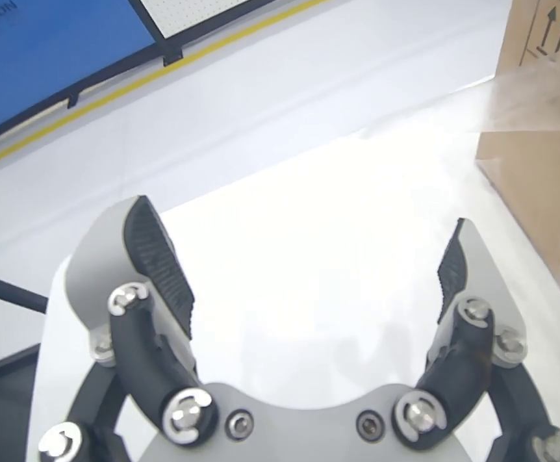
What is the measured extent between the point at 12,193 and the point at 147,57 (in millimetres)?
1099

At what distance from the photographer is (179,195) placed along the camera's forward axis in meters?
1.299

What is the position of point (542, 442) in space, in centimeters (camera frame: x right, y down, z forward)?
(5.8, 4.8, 6.4)

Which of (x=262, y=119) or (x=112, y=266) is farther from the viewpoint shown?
(x=262, y=119)

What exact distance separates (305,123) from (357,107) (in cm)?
22.2

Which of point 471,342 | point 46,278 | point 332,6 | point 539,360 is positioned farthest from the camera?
point 332,6

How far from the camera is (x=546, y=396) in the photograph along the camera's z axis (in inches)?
6.70

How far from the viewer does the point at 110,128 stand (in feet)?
5.691

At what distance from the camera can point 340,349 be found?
0.225 m

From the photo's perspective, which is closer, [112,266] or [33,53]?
[112,266]

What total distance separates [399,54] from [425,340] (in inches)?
57.55

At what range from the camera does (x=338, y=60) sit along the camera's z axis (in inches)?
55.23

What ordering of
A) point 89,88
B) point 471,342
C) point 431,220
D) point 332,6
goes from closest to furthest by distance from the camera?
point 471,342 < point 431,220 < point 332,6 < point 89,88

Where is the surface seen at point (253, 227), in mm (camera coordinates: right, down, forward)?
(-25, -4, 298)

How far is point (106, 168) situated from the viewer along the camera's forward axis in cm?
156.6

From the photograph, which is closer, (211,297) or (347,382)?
(347,382)

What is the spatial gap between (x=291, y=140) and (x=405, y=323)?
3.669 feet

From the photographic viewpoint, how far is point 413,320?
0.710ft

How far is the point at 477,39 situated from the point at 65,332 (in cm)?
164.8

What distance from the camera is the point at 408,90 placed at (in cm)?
116.9

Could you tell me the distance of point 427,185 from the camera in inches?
10.14

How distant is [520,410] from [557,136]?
15.3 centimetres

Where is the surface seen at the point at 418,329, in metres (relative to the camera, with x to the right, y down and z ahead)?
(0.096, 0.069, 0.213)
